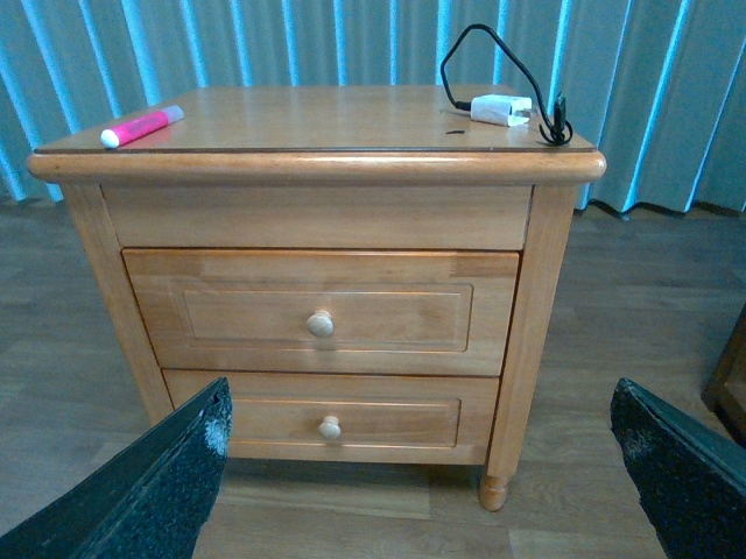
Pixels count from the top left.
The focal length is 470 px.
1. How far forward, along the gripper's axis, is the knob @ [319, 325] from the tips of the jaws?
about 29.4 centimeters
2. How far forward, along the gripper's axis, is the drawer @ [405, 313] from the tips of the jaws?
about 30.5 centimeters
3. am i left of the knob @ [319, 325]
no
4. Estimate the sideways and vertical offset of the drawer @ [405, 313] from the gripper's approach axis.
right: 2.1 centimeters, then down: 18.3 centimeters
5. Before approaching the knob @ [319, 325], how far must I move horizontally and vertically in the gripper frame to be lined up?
left: 6.1 centimeters, then down: 19.0 centimeters
